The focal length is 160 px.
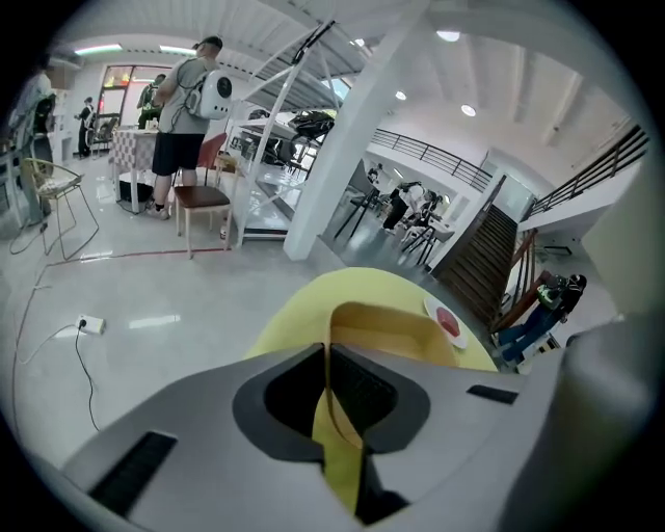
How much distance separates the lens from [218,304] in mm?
789

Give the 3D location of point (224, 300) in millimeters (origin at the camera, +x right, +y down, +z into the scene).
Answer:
(-626, 218, 830)

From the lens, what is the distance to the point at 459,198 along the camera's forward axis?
4.077 m

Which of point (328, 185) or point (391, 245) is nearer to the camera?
point (328, 185)

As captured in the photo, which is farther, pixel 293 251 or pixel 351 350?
pixel 293 251

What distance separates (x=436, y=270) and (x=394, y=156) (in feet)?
17.716

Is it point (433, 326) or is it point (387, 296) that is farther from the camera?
point (387, 296)

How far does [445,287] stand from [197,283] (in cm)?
286.6

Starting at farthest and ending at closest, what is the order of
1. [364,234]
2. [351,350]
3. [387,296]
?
[364,234], [387,296], [351,350]

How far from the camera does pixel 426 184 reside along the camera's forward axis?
477.4cm

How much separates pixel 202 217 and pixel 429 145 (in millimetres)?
6896

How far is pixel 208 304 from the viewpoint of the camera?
0.753 m

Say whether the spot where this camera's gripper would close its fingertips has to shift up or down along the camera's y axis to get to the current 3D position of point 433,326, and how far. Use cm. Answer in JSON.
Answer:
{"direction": "down", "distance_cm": 2.5}

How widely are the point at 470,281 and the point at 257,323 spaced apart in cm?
301.7

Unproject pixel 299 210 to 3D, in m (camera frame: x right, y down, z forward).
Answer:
(-0.247, -0.459, 1.269)

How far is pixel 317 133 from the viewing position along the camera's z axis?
3.055 feet

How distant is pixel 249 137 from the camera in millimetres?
1396

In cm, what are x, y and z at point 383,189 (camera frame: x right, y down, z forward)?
(219.9, -301.8, 574.1)

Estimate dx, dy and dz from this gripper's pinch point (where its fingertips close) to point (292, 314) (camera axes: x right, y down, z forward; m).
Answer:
(-0.050, 0.004, 0.064)

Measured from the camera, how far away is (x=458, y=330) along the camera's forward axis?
0.284 m

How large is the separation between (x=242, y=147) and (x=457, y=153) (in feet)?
20.740

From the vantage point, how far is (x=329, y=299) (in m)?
0.220

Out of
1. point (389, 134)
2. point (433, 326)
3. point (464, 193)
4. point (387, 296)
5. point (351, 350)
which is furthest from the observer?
point (389, 134)

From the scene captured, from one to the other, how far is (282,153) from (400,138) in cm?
514.8

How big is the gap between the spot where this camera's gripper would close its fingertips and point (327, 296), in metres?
0.114

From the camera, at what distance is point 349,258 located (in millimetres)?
1339

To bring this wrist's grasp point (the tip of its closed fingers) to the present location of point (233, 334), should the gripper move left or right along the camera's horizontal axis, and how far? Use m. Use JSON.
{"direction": "left", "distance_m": 0.515}
